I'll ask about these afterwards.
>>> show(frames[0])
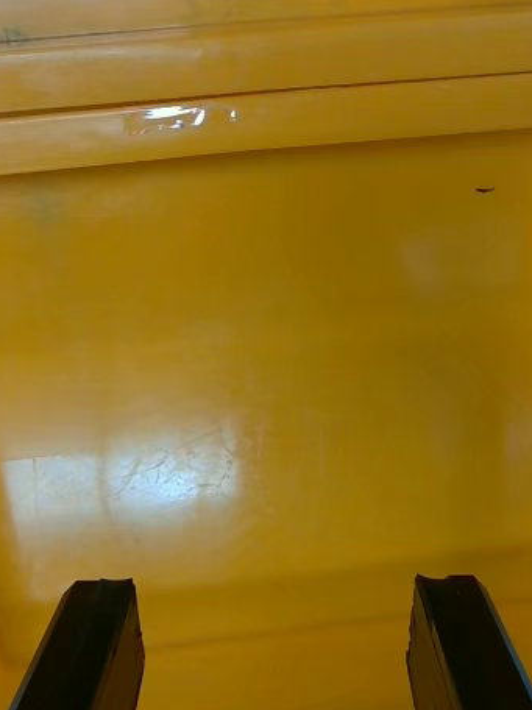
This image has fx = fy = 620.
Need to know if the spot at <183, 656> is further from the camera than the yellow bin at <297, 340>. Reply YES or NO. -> YES
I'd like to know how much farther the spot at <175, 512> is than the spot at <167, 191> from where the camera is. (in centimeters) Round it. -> about 7 centimetres
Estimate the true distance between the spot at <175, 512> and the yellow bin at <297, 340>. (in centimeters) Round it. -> about 11 centimetres
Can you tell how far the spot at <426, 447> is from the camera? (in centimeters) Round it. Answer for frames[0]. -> about 30 centimetres
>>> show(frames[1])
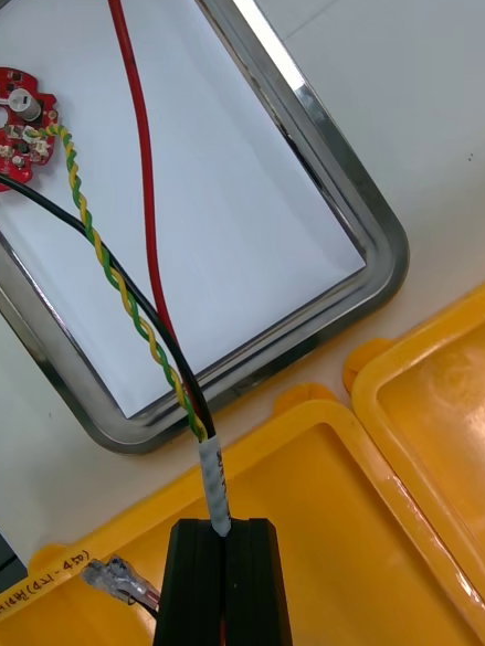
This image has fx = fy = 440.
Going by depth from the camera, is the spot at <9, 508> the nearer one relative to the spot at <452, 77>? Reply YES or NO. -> NO
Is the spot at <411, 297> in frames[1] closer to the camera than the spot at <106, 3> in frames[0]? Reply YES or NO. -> NO
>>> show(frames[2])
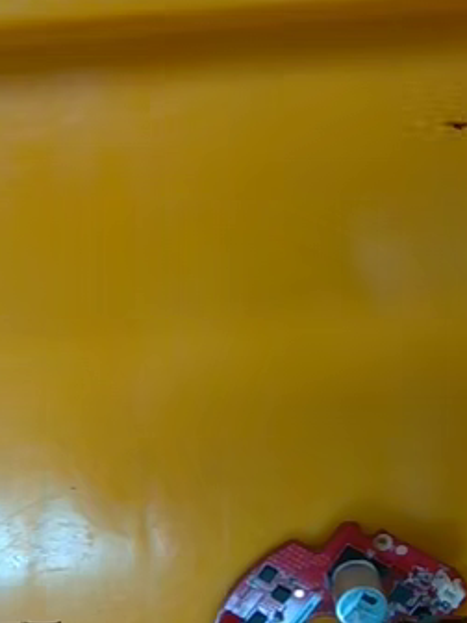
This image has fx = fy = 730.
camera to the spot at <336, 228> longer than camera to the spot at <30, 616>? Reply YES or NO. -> NO
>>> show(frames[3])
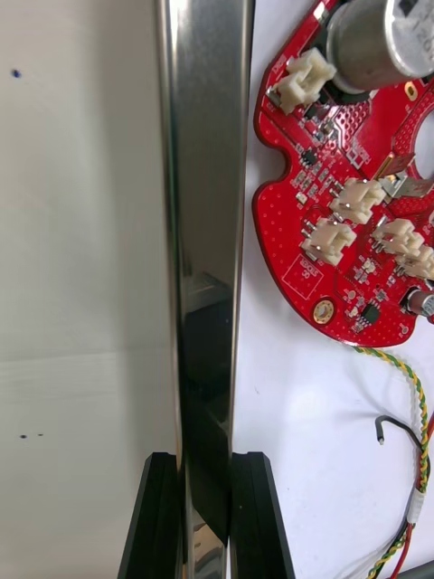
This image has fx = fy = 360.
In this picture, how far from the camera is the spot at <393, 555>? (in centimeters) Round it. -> about 22 centimetres
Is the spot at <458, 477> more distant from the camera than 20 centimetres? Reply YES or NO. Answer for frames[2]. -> YES
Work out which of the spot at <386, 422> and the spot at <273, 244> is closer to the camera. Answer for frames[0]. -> the spot at <273, 244>
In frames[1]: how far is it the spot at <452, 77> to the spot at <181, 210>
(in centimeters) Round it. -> about 21 centimetres
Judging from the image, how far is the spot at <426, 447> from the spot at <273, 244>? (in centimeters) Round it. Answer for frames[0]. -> about 13 centimetres
